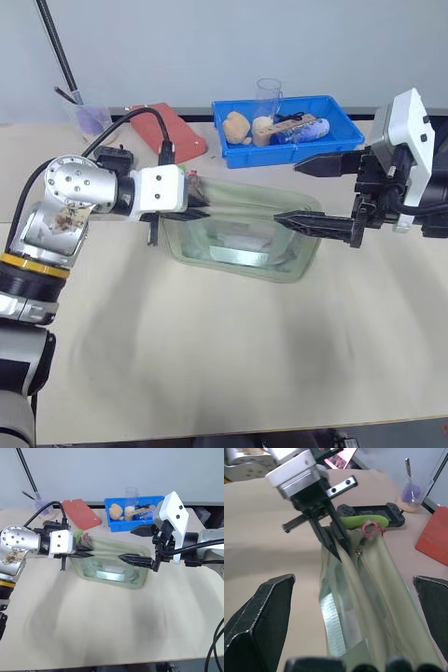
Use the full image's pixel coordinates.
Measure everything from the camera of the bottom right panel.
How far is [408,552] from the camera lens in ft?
1.64

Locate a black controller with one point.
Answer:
(373,511)

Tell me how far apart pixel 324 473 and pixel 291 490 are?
4.7cm

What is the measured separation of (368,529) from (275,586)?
18.4 centimetres

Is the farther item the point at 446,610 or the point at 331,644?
the point at 331,644

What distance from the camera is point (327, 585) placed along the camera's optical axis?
0.32 m

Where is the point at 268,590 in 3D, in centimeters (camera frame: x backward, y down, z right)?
(-7.4, 1.2, -2.7)

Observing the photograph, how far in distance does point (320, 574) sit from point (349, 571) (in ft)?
0.63

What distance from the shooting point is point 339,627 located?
0.900 feet

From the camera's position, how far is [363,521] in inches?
9.82

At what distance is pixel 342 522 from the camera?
9.15 inches

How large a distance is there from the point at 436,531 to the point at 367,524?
0.38m

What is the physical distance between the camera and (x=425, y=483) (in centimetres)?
62.1

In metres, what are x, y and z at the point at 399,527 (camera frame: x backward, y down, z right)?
(-0.579, -0.103, 0.202)

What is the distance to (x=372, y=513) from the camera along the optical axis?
21.76 inches

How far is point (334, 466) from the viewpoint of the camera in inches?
42.19

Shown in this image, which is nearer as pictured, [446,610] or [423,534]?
[446,610]

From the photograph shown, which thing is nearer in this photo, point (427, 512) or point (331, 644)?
point (331, 644)

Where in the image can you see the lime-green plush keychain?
[363, 521]
